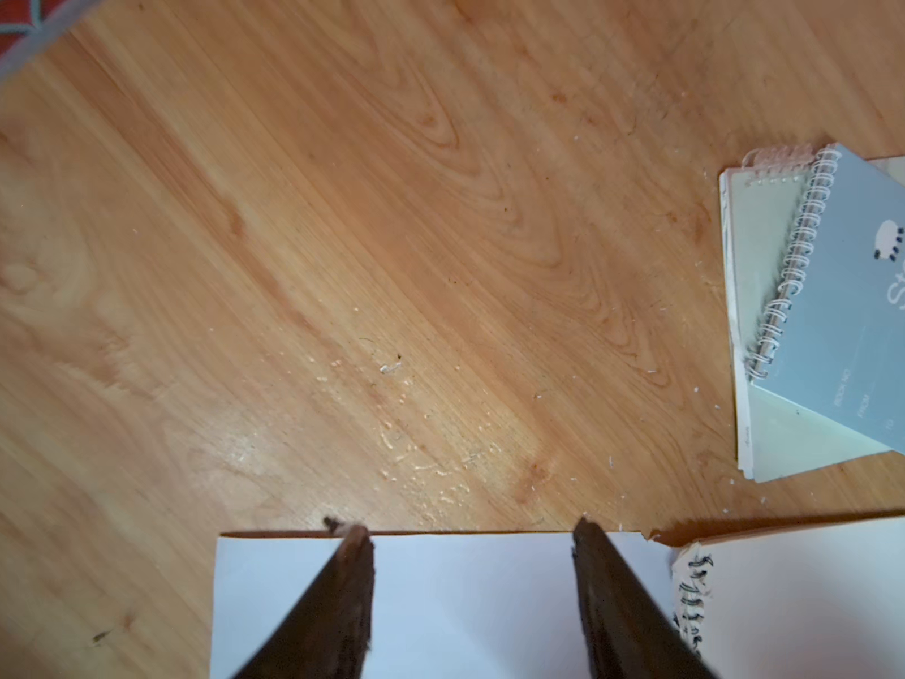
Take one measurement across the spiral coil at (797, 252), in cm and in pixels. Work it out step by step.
True span ≈ 14.9 cm
Edge pixels: (756, 379), (833, 146)
Span in the image = √((833 - 756)² + (379 - 146)²) = 245 px
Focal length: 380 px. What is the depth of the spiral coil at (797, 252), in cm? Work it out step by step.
Distance = focal length · true span / span in the image = 380 · 14.9 / 245 = 23.1 cm
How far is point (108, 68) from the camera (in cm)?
18.7
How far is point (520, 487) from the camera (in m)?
0.224
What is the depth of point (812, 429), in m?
0.251
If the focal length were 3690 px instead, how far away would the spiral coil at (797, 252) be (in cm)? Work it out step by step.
Distance = focal length · true span / span in the image = 3690 · 14.9 / 245 = 224.4 cm
